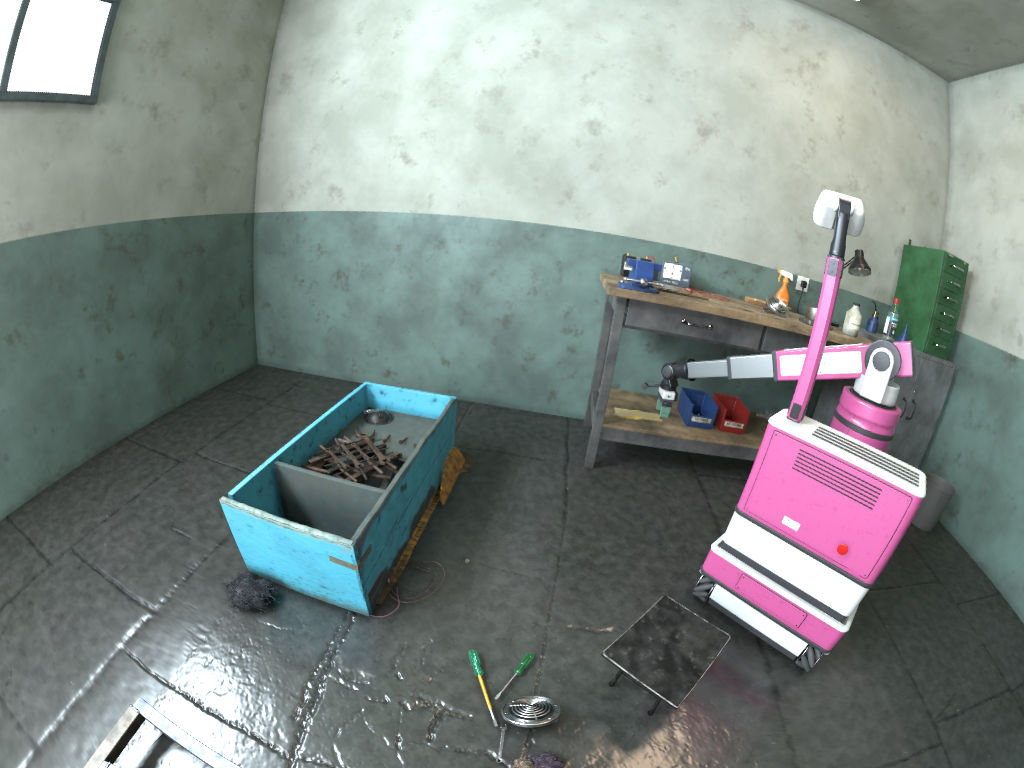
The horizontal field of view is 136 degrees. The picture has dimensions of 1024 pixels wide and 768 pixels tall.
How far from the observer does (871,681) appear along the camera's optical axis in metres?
0.813

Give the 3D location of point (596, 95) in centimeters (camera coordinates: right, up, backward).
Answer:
(45.4, 155.1, -192.3)

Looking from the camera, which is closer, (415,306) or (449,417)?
(449,417)

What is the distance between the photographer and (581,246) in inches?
87.79

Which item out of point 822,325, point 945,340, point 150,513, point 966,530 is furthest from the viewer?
point 945,340

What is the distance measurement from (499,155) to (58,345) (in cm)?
243.9

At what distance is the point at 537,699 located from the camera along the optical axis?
87.4 cm

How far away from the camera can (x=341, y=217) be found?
2351 millimetres

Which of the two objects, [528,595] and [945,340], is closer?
[528,595]

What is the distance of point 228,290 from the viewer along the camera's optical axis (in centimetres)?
234.0

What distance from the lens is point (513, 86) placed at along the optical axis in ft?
6.446

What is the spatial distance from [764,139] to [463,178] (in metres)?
1.728

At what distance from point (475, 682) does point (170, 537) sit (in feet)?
3.915

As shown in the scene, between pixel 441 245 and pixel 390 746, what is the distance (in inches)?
90.40

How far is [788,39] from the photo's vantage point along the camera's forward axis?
1569 millimetres

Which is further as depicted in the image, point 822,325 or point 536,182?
point 536,182

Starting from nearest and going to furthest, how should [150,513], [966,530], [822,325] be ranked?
1. [822,325]
2. [150,513]
3. [966,530]

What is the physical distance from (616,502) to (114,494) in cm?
223.0

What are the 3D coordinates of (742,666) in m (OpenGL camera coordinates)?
(0.701, -0.859, -0.979)

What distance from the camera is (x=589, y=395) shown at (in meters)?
2.428

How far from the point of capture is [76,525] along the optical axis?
100.6cm

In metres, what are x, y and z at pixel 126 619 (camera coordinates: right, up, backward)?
(-1.166, -0.713, -0.784)

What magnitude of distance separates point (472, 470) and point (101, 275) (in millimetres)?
2084
